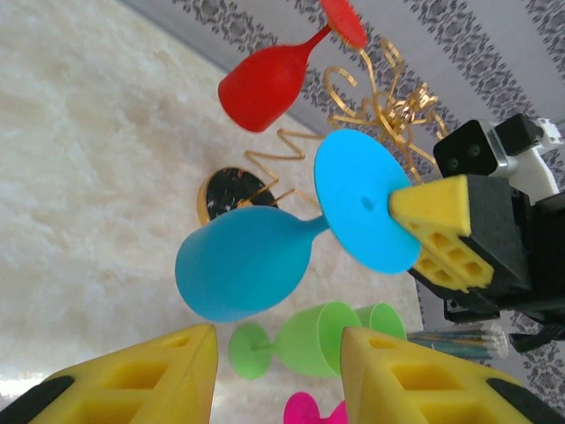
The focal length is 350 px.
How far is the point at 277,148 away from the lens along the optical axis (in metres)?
0.71

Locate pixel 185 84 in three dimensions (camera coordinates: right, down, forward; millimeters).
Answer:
(-157, -226, 598)

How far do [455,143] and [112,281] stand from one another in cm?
37.8

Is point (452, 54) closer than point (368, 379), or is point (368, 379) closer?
point (368, 379)

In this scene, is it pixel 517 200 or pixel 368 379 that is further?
pixel 517 200

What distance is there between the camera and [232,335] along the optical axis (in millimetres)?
483

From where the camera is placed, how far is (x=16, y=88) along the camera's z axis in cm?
40.8

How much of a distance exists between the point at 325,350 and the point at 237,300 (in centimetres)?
22.1

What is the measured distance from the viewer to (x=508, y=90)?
0.75 meters

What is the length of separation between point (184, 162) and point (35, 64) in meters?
0.22

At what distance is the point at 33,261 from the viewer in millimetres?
358

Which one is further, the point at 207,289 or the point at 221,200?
the point at 221,200

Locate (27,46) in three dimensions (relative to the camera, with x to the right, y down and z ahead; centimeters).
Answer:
(-31.6, -21.4, 43.6)

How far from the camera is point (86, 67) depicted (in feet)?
1.58

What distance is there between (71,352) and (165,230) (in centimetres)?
17.9

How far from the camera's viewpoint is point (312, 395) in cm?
53.9

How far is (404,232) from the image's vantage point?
17.9 centimetres
